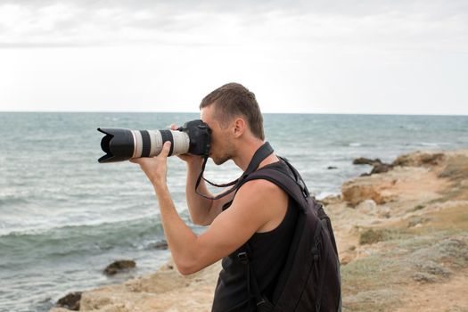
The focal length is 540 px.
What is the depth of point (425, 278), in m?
6.906
